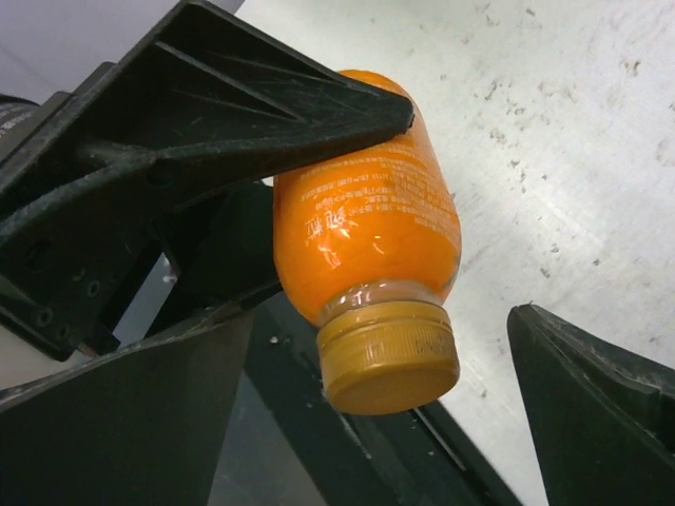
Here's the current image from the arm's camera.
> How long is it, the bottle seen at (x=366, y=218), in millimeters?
close to 78 millimeters
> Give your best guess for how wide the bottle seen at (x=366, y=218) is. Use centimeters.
6 centimeters
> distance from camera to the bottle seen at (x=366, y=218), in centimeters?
13 centimeters.
